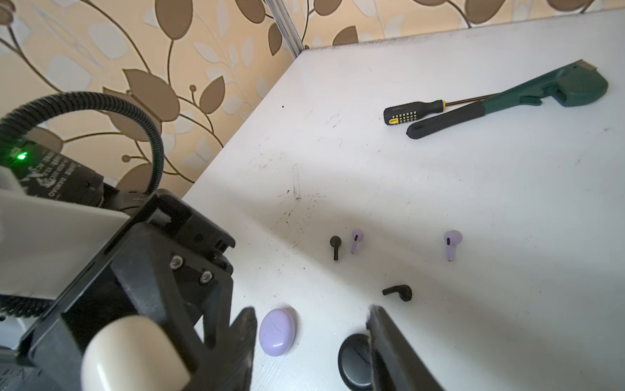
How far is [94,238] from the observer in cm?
13.1

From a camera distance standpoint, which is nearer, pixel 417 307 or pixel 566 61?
pixel 417 307

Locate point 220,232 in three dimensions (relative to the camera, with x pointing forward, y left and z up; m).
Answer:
(0.170, 0.065, -0.024)

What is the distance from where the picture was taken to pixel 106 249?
13.4 centimetres

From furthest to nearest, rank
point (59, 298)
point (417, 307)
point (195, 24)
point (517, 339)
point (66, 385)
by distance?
point (195, 24)
point (417, 307)
point (517, 339)
point (59, 298)
point (66, 385)

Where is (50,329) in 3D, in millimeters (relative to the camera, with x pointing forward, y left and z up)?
(115, 124, -58)

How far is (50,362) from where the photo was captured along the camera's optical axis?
10.5 centimetres

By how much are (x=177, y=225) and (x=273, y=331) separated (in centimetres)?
21.0

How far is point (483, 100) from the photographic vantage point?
0.343 metres

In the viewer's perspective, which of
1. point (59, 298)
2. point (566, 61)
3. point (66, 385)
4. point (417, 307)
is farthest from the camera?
point (566, 61)

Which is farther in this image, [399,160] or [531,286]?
[399,160]

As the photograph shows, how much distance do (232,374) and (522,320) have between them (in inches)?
10.63

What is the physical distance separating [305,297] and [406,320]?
128 millimetres

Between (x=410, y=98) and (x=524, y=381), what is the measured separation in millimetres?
388

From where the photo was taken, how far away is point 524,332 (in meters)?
0.221

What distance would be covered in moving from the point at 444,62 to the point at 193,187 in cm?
62.5

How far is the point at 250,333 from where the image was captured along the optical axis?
0.092 meters

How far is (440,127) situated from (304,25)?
58.2cm

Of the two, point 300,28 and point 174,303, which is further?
point 300,28

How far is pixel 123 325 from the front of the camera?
3.21 inches

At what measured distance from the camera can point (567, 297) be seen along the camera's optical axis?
0.720 feet

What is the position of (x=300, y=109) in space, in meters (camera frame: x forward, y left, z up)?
(0.582, 0.028, 0.201)

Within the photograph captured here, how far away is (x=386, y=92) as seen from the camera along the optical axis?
47.2 centimetres
